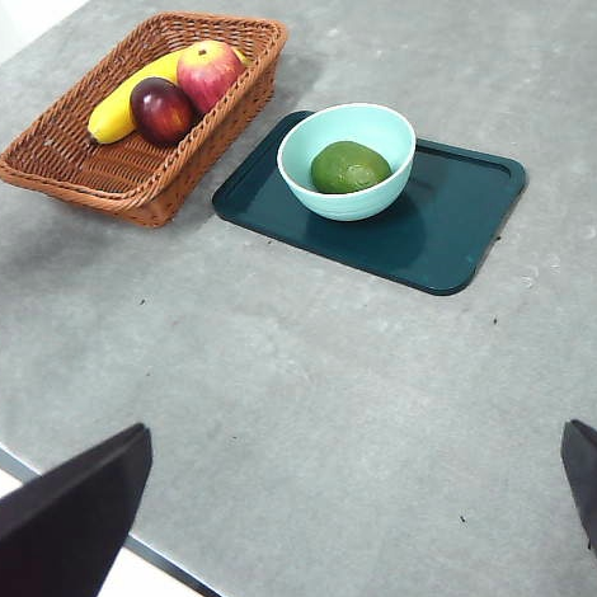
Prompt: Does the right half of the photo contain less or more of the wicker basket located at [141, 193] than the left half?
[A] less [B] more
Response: A

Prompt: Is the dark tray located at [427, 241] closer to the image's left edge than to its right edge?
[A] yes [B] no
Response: B

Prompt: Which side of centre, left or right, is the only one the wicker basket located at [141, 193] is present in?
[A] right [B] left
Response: B

